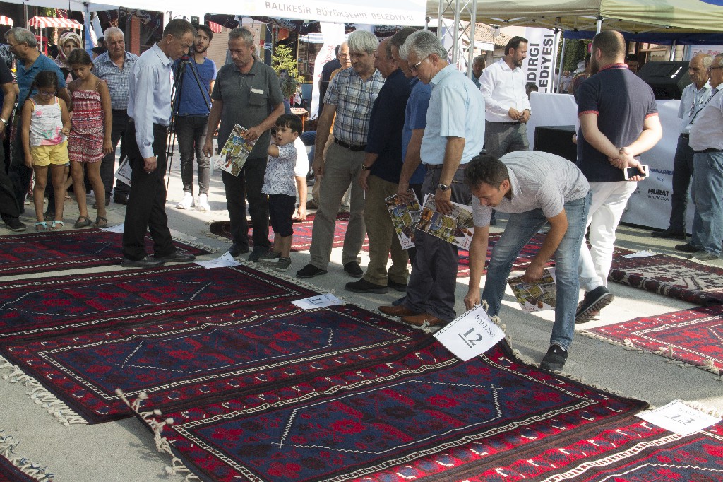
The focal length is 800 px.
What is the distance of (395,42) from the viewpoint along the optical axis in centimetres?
548

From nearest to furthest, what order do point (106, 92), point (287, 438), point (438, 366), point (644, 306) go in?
point (287, 438) < point (438, 366) < point (644, 306) < point (106, 92)

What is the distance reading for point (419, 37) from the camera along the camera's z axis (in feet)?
16.1

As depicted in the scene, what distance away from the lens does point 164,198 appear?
6766 millimetres

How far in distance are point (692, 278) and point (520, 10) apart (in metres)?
6.73

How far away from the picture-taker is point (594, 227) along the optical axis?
559 centimetres

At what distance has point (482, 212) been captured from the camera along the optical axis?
4.32 metres

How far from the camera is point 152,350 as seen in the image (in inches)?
179

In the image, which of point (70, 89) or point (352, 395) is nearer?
point (352, 395)

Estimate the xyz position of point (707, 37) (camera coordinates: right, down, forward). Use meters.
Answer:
(6.62, -3.89, 15.26)

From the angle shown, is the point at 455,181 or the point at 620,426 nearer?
the point at 620,426

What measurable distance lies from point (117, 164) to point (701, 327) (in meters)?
9.44

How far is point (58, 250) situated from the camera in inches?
273

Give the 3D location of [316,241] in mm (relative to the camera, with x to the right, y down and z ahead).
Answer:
(-363, 3, 6449)

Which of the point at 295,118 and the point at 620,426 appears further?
the point at 295,118

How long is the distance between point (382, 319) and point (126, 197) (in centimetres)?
484

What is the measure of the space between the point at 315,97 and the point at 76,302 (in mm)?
8102

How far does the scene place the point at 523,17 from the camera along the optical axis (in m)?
12.7

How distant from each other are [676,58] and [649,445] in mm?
23186

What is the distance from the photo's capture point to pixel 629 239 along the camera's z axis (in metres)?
8.71

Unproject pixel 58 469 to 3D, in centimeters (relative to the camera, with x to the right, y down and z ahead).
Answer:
(-120, 90, 315)

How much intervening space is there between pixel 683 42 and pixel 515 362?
13095 millimetres

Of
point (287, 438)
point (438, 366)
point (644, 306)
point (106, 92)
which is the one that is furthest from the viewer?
point (106, 92)
